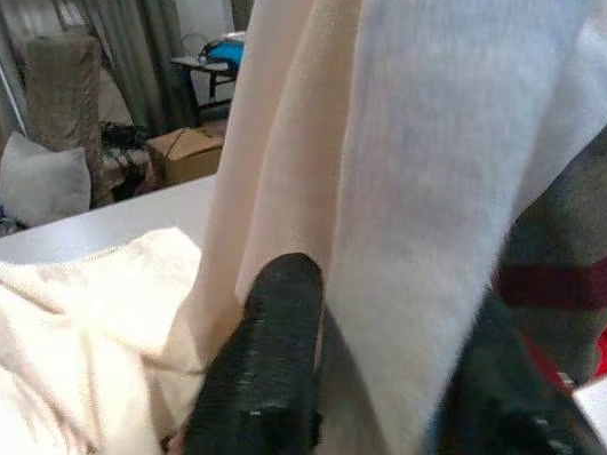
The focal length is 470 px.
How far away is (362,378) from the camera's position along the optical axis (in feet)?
0.220

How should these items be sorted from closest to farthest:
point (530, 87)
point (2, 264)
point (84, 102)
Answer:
point (530, 87) < point (2, 264) < point (84, 102)

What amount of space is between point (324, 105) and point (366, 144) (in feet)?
0.103

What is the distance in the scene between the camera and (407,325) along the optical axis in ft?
0.204

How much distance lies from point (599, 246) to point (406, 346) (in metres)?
0.104

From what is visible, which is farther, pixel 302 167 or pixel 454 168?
pixel 302 167

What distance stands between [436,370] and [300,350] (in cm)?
1.9

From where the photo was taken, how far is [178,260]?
0.441 m

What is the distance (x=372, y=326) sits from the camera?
0.065 meters

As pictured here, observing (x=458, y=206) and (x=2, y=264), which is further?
(x=2, y=264)

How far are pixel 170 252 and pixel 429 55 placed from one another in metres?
0.419

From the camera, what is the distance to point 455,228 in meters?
0.060

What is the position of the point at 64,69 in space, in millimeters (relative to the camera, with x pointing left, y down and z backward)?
(524, -347, -1051)

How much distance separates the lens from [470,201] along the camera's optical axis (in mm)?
59

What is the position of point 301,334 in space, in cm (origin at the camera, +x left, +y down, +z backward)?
(0.0, 1.5, -6.4)

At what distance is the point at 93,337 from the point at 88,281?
8.9cm

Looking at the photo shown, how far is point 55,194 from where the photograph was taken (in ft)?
3.318

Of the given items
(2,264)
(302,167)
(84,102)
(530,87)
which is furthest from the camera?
(84,102)

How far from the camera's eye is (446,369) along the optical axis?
0.061 meters

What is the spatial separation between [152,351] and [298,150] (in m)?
0.241

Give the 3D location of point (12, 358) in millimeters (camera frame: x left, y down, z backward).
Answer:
(161, 73, -260)

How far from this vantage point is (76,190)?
3.357ft

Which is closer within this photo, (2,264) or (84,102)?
(2,264)
